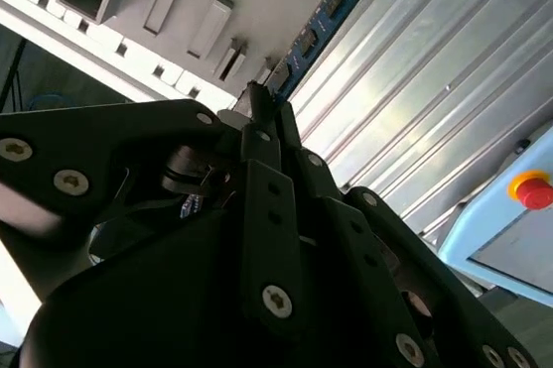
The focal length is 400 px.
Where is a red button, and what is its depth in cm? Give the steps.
Position in the image: (534, 190)
Edges: (535, 179), (535, 209)
Size in pixels = 209 − 179 = 30 px
Real size ≈ 2.8 cm
Distance = focal length × real size / size in pixels = 400 × 2.8 / 30 = 37.3 cm
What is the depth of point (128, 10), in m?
0.345
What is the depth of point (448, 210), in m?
0.443
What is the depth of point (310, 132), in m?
0.404
